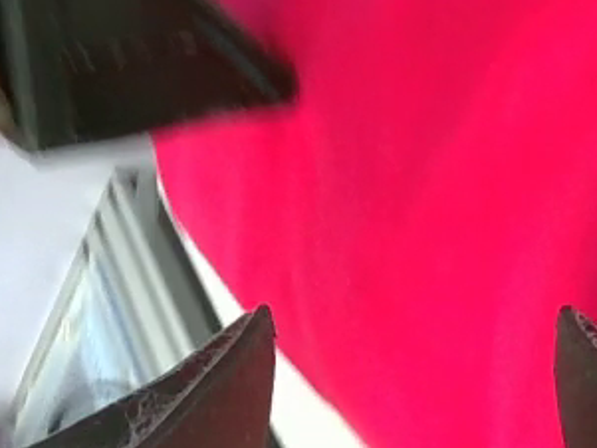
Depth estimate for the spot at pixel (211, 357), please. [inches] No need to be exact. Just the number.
5
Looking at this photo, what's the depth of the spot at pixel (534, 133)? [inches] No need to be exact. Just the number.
8
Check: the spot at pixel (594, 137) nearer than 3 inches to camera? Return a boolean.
False
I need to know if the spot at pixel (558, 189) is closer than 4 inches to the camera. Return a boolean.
False
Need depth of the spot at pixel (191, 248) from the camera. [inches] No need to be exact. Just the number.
21
